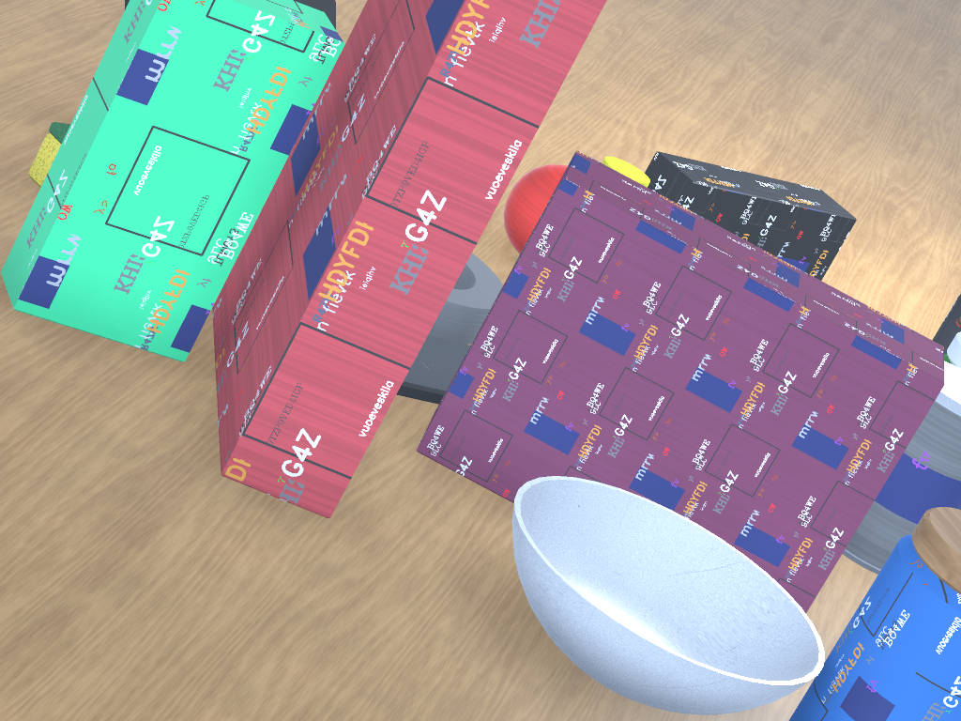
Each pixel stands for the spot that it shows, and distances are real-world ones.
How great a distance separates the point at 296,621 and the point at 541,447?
25.6 centimetres

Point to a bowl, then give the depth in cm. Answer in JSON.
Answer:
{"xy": [657, 599], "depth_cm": 146.8}

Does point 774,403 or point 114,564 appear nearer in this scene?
point 114,564

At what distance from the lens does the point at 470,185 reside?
4.397ft

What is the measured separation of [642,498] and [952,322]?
1.450 ft

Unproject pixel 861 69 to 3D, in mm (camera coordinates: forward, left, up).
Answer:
(2896, -365, 279)

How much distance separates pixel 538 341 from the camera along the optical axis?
4.914 feet

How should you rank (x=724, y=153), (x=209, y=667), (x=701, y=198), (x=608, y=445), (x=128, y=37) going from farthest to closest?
(x=724, y=153) → (x=701, y=198) → (x=608, y=445) → (x=128, y=37) → (x=209, y=667)

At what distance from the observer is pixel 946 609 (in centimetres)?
136.0

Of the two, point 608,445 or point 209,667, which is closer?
point 209,667

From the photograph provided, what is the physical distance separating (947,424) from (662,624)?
27.1cm

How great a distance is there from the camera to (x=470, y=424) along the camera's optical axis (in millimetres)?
1516

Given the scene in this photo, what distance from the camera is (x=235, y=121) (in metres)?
1.426

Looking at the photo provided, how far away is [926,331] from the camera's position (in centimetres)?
218.4

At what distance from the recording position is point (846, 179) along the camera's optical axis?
247.7 centimetres

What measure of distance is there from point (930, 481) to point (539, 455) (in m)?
0.264

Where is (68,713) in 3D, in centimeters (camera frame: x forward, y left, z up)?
(113.6, 15.5, -13.3)

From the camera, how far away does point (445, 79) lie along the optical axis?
4.326 feet
